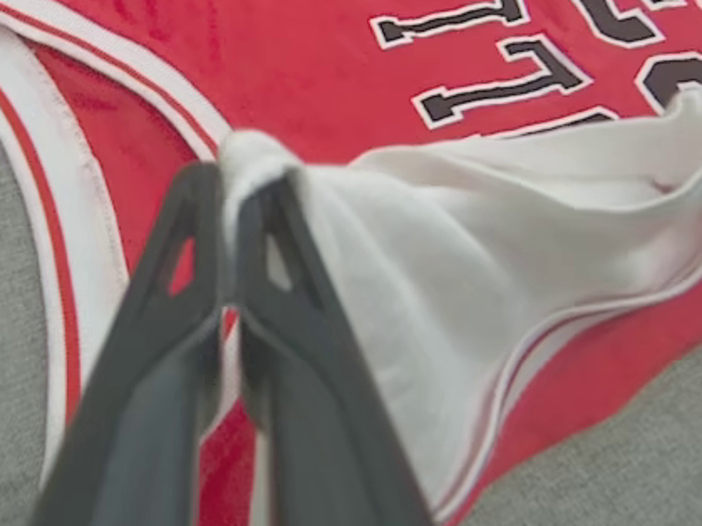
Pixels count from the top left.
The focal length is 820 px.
hey which is further back, the spot at (x=568, y=34) or the spot at (x=42, y=59)
Answer in JSON.
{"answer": "spot at (x=568, y=34)"}
What's the camera depth reading for the spot at (x=2, y=312) in cm? Answer in JSON.
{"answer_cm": 20.2}
What distance separates the spot at (x=525, y=495) from the camera in cm? Answer in JSON.
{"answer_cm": 22.7}
If I'm looking through this camera, how far away is the spot at (x=79, y=91) in cm? Answer in JSON.
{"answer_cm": 23.2}
how far is the spot at (x=180, y=139) from the spot at (x=138, y=176) in real life
(in cm) Answer in JSON.
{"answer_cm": 1.7}
What depth would a depth sensor at the camera report for the spot at (x=138, y=176) in cm? Answer in JSON.
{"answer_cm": 22.3}
Distance of the spot at (x=180, y=139) from the lens in cm? Answer in JSON.
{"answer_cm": 23.1}
